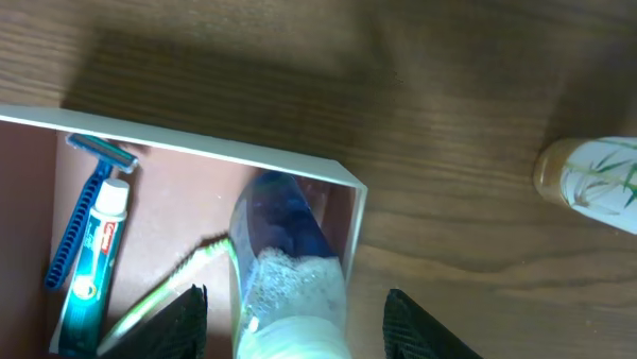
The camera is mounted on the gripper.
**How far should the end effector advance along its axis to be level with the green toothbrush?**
About 11.7 cm

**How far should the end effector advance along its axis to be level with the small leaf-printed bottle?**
About 10.4 cm

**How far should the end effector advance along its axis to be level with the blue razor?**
About 12.3 cm

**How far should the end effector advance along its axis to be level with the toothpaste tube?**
About 10.6 cm

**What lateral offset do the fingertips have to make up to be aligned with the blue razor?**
14.3 cm to the left

